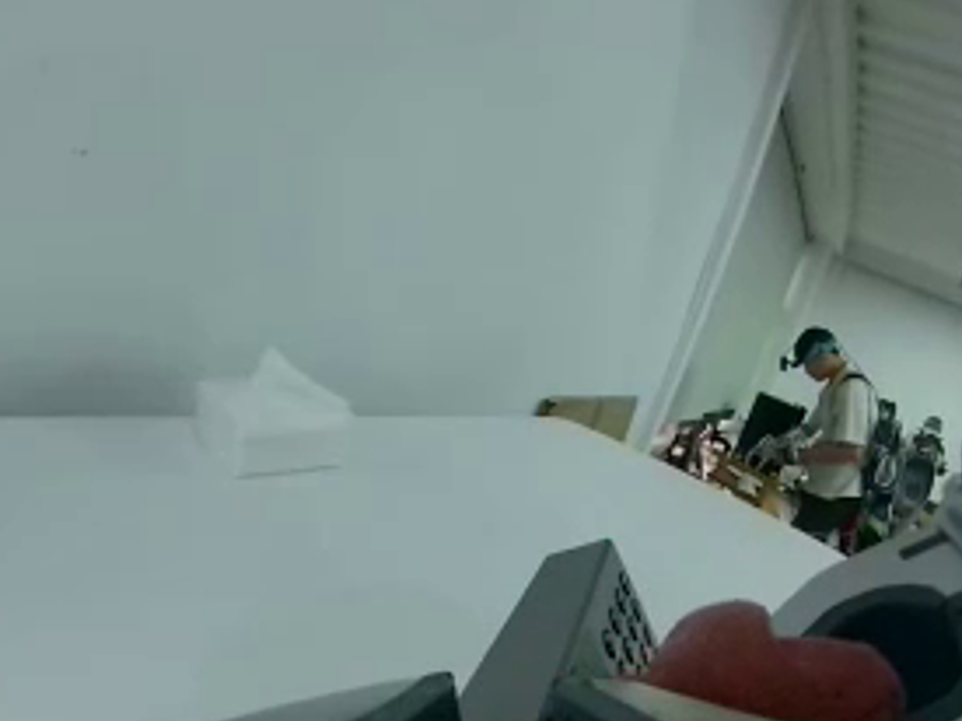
### To grasp the tissue at (267, 421), what opening width is needed?
[A] 0.12 m [B] 0.19 m
[A] 0.12 m

### Measure how far the tissue at (267, 421) and the rust-red cloth at (820, 684) are from each other.
[A] 0.37 m [B] 0.23 m [C] 0.08 m [D] 0.14 m
[A] 0.37 m

### Please report the distance between the lens and the tissue at (267, 421).
[A] 0.70 m [B] 0.38 m
[B] 0.38 m

